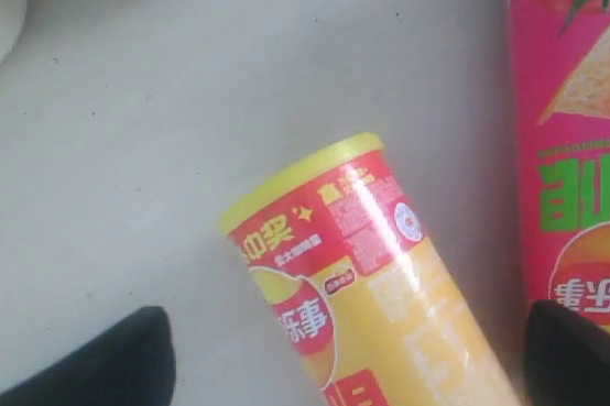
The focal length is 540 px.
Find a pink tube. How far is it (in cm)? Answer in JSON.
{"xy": [606, 165], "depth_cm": 18.3}
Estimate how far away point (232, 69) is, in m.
0.243
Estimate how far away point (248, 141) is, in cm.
24.1
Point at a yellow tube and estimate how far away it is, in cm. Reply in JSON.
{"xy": [374, 331], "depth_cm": 16.8}
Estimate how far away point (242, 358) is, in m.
0.234
